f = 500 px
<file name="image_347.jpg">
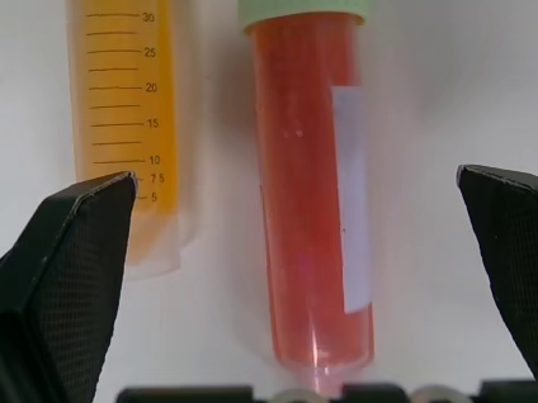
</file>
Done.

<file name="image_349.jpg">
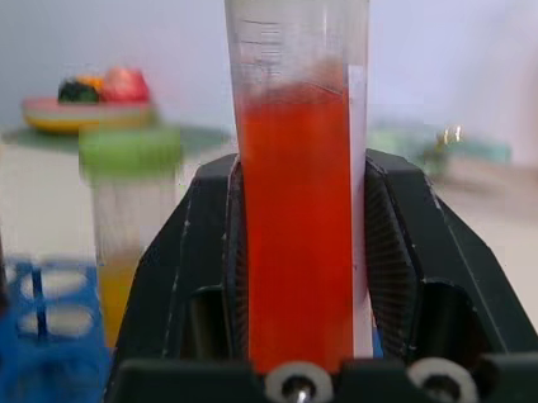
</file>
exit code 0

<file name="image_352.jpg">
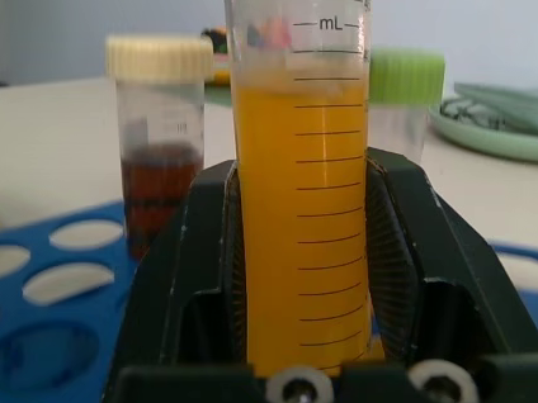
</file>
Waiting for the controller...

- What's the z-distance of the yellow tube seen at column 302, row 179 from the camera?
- 89 mm
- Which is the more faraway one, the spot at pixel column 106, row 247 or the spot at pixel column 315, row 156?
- The spot at pixel column 106, row 247
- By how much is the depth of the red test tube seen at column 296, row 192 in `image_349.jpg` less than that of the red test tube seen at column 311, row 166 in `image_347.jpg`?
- 42 mm
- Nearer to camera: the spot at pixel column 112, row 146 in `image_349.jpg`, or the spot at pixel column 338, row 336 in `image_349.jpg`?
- The spot at pixel column 338, row 336 in `image_349.jpg`
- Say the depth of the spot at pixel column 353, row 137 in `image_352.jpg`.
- 91 mm
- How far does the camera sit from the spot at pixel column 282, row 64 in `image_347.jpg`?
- 127 mm
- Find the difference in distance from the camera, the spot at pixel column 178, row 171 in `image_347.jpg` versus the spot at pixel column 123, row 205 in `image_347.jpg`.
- 58 mm
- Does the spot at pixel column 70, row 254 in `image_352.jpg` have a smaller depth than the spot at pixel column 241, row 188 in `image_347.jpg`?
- No
